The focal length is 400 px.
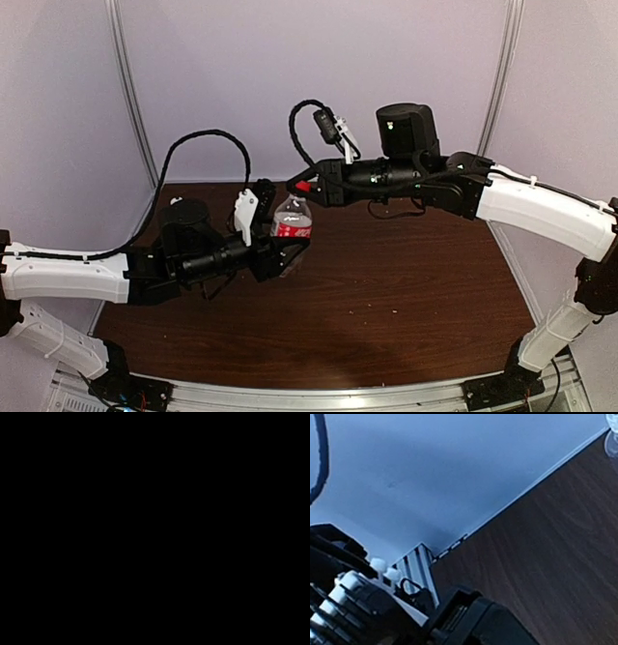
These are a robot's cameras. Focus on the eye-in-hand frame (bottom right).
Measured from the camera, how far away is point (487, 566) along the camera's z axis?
643mm

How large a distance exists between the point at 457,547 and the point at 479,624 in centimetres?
53.6

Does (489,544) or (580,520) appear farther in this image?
(489,544)

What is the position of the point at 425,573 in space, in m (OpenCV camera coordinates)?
(-0.071, 0.081, 0.720)

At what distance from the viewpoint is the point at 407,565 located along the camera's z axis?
766mm

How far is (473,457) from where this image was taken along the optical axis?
694mm

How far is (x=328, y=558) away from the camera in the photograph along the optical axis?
210 millimetres

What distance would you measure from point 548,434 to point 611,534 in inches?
10.37

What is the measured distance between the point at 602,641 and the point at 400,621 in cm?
37.6

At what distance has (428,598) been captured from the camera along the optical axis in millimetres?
670

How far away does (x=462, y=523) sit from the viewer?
77.0 cm

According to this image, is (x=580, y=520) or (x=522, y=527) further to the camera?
(x=522, y=527)

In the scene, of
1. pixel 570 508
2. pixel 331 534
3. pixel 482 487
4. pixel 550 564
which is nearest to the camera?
pixel 331 534

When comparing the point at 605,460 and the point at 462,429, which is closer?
the point at 605,460

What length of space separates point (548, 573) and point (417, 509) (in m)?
0.29

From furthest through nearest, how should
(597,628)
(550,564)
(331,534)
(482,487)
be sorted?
1. (482,487)
2. (550,564)
3. (597,628)
4. (331,534)

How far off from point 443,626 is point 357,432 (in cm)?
50.0

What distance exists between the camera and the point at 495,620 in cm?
17.6

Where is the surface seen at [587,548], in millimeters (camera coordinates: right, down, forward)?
(173, 28, 539)

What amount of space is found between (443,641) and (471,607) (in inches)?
0.83

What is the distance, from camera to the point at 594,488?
597 mm

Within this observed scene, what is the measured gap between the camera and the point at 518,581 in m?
0.58

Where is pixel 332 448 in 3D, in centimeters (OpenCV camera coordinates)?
(-22.0, -12.7, 62.1)
